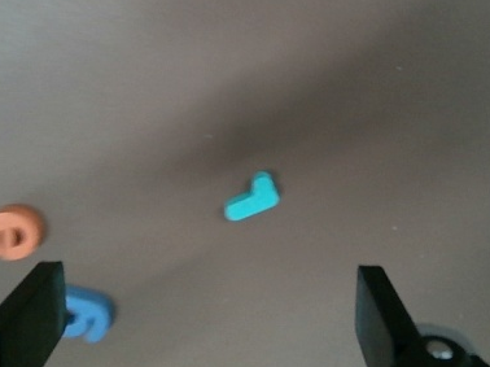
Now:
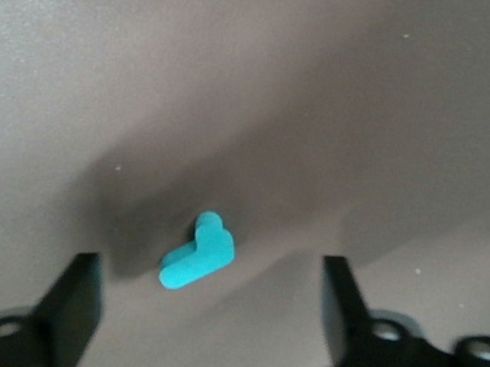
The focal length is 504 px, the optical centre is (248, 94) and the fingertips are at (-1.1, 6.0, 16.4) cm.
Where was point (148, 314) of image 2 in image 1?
[216, 238]
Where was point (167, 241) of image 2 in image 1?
[232, 187]
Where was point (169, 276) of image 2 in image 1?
[232, 212]
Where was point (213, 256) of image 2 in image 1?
[264, 198]
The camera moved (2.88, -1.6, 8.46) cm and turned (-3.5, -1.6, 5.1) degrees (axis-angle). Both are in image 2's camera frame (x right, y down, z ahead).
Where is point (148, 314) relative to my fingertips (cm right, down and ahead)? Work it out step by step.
In image 1: (216, 238)
Lens distortion: small
Without the rotation = (216, 238) rotated by (3.5, 1.6, -5.1) degrees = (242, 207)
Parallax in y = 207 - 314 = -107 px
Pixels from centre = 207 - 94 = 113 px
Depth = (focal length * move down - pixels from centre * move ahead) / parallax = (504 * (-1.6) - 113 * 8.46) / (-107) = (-806.4 - 955.98) / (-107) = -1762.38 / (-107) = 16.5 cm
Right of the camera = (x - centre x) * depth / focal length = (148 - 248) * 16.5 / 504 = -3.3 cm
Down from the camera = (y - centre y) * depth / focal length = (314 - 94) * 16.5 / 504 = 7.2 cm
Offset = (right, down, depth) - fingertips = (-3.3, 7.2, 16.5) - (-1.1, 6.0, 16.4) = (-2.2, 1.2, 0.1) cm
Would closing now pinch that exact spot? maybe
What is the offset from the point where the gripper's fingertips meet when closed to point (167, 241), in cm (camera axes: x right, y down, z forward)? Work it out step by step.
In image 1: (232, 187)
Lens distortion: small
Without the rotation = (232, 187) rotated by (3.5, 1.6, -5.1) degrees = (253, 156)
Parallax in x = 253 - 167 = 86 px
Pixels from centre = 253 - 248 = 5 px
Depth = (focal length * move right - pixels from centre * move ahead) / parallax = (504 * 2.88 - 5 * 8.46) / 86 = (1451.52 - 42.3) / 86 = 1409.22 / 86 = 16.4 cm
Right of the camera = (x - centre x) * depth / focal length = (167 - 248) * 16.4 / 504 = -2.6 cm
Down from the camera = (y - centre y) * depth / focal length = (241 - 94) * 16.4 / 504 = 4.8 cm
Offset = (right, down, depth) - fingertips = (-2.6, 4.8, 16.4) - (-1.1, 6.0, 16.4) = (-1.5, -1.2, 0.0) cm
Would closing now pinch that exact spot? maybe
